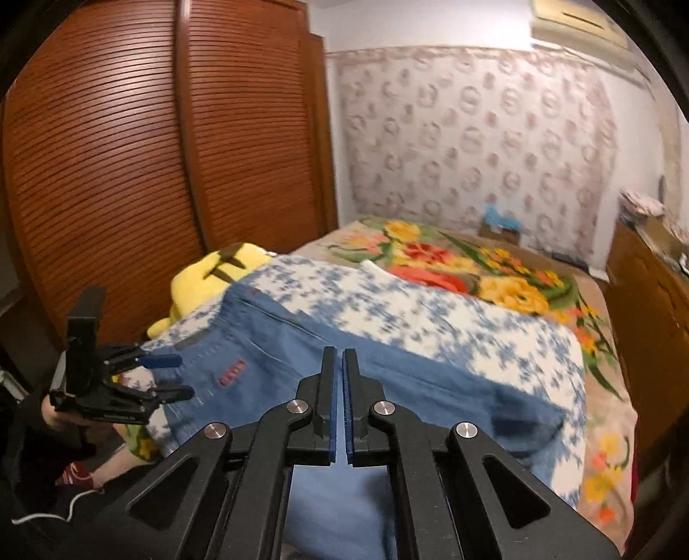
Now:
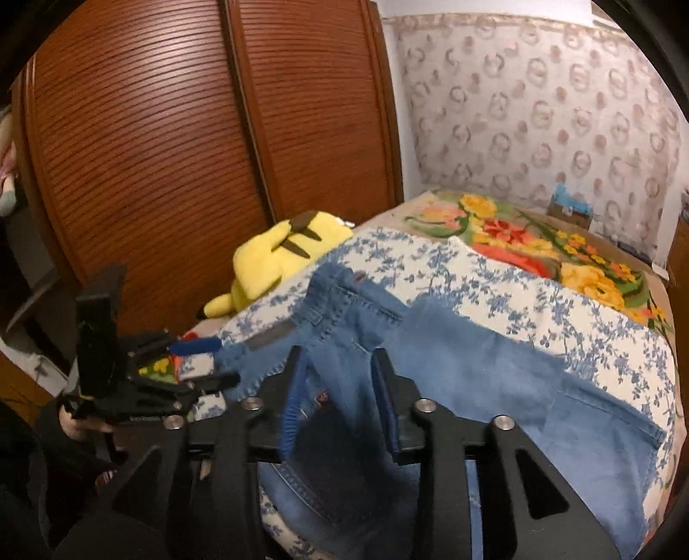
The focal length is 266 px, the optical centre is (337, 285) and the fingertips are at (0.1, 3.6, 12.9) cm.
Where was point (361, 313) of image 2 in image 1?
[254, 318]
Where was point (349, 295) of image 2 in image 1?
[247, 305]
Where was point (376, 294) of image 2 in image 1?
[269, 305]
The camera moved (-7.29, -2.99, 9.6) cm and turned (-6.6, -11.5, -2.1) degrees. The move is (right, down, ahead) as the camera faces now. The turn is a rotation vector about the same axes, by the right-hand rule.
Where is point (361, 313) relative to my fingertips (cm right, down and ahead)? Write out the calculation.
Match in image 1: (254, 318)
Lens distortion: too large to triangulate
Estimated depth ≈ 29.7 cm
Right of the camera = (x − centre x) × depth / focal length = (361 − 337) × 29.7 / 266 = 2.7 cm
Down from the camera = (y − centre y) × depth / focal length = (313 − 285) × 29.7 / 266 = 3.1 cm
Offset = (right, down, depth) − fingertips = (2.7, 3.1, 29.7) − (0.1, 3.6, 12.9) = (2.6, -0.5, 16.8) cm
Between the fingers? no
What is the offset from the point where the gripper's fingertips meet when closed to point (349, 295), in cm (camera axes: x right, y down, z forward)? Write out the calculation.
Match in image 1: (247, 305)
Lens distortion: too large to triangulate
Estimated depth ≈ 31.5 cm
Right of the camera = (x − centre x) × depth / focal length = (349 − 337) × 31.5 / 266 = 1.4 cm
Down from the camera = (y − centre y) × depth / focal length = (295 − 285) × 31.5 / 266 = 1.2 cm
Offset = (right, down, depth) − fingertips = (1.4, 1.2, 31.5) − (0.1, 3.6, 12.9) = (1.3, -2.4, 18.6) cm
Between the fingers? no
